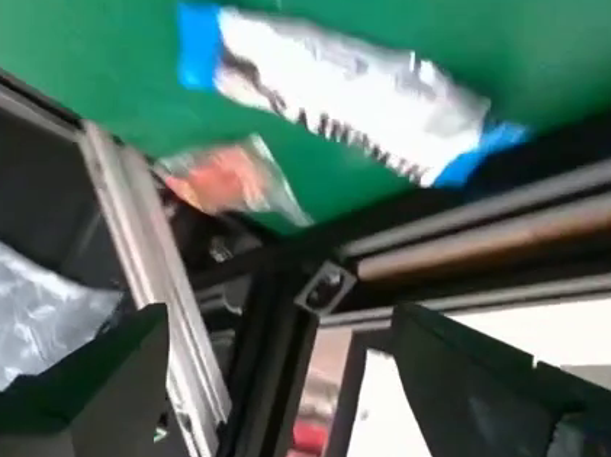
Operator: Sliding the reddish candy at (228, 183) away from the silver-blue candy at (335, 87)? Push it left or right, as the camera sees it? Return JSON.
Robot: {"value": "left"}
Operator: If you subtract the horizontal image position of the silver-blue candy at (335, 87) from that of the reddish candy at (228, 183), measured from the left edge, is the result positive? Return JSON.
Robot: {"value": "no"}
